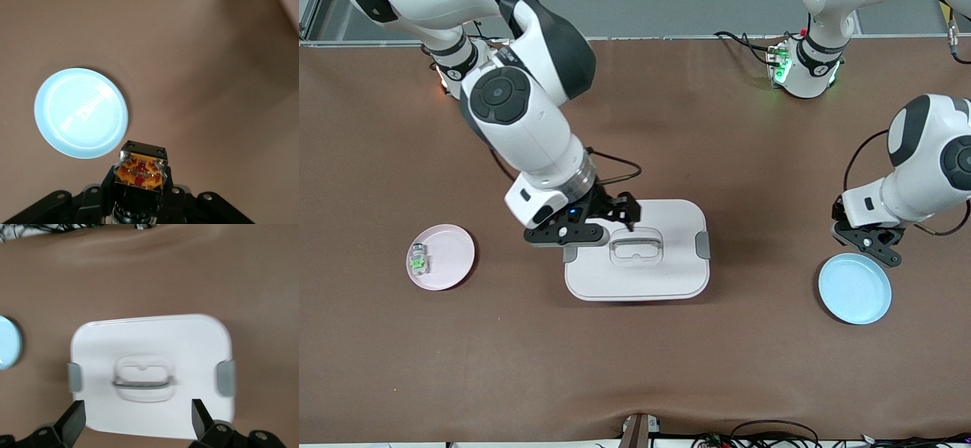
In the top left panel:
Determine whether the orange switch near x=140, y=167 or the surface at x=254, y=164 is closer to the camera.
The orange switch near x=140, y=167.

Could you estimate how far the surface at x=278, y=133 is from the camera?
Approximately 38.2 centimeters.

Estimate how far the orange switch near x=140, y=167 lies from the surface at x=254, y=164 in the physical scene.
Approximately 37.2 centimeters.

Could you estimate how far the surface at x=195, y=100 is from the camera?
Approximately 36.6 centimeters.

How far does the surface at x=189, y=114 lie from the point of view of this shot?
Approximately 37.3 centimeters.

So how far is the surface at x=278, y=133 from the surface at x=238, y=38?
Approximately 21.7 centimeters.

